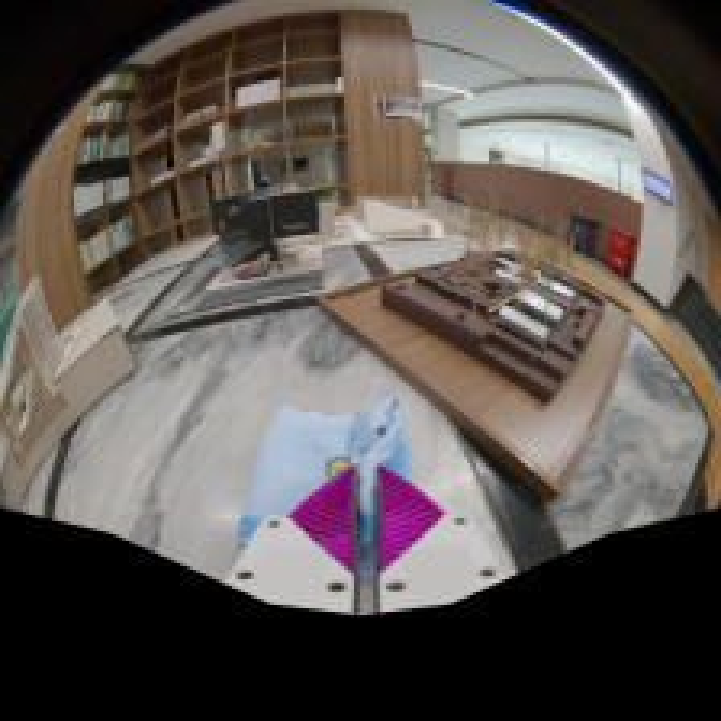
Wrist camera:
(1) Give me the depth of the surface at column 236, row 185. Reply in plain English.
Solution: Along the camera's viewing axis, the surface at column 236, row 185 is 223.7 centimetres out.
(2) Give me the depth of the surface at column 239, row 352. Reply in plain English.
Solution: Along the camera's viewing axis, the surface at column 239, row 352 is 38.1 centimetres out.
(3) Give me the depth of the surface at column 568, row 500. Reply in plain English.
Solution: Along the camera's viewing axis, the surface at column 568, row 500 is 17.1 centimetres out.
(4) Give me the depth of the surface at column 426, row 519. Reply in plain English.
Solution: Along the camera's viewing axis, the surface at column 426, row 519 is 9.6 centimetres out.
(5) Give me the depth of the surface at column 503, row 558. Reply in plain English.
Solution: Along the camera's viewing axis, the surface at column 503, row 558 is 14.8 centimetres out.
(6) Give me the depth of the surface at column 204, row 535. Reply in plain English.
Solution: Along the camera's viewing axis, the surface at column 204, row 535 is 17.1 centimetres out.
